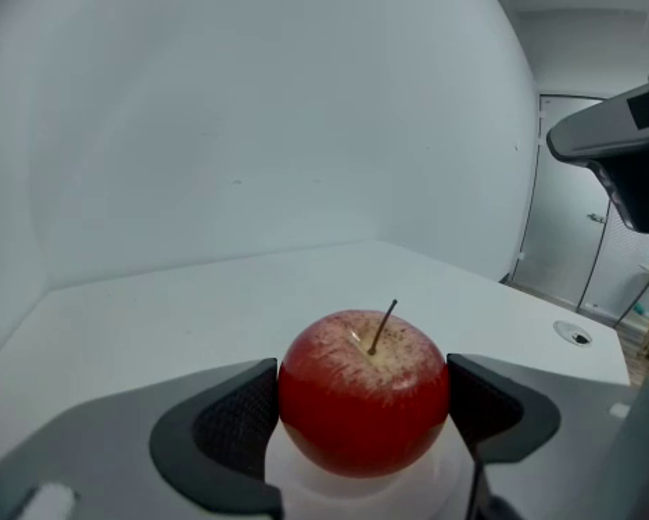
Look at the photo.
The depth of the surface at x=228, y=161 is three hundred seventy-six millimetres.
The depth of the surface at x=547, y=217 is one thousand three hundred ninety-eight millimetres.
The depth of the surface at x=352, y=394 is sixty-eight millimetres.
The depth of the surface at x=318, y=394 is seventy-three millimetres.
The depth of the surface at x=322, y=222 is five hundred twenty-two millimetres.
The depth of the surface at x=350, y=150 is four hundred ninety millimetres.
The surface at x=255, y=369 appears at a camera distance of eighty-eight millimetres.
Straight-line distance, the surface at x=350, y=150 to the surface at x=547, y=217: two thousand four hundred six millimetres.
